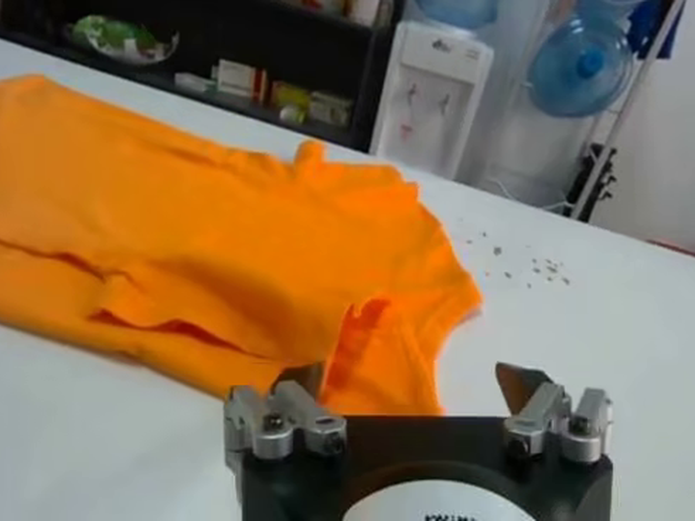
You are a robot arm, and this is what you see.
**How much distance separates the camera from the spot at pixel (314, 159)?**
498 mm

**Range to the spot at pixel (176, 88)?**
1749 mm

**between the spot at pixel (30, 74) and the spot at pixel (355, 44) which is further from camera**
the spot at pixel (355, 44)

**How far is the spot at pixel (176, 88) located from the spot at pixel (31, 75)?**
1281 mm

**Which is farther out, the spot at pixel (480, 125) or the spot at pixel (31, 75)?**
the spot at pixel (480, 125)

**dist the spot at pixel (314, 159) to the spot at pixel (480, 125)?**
1388 mm

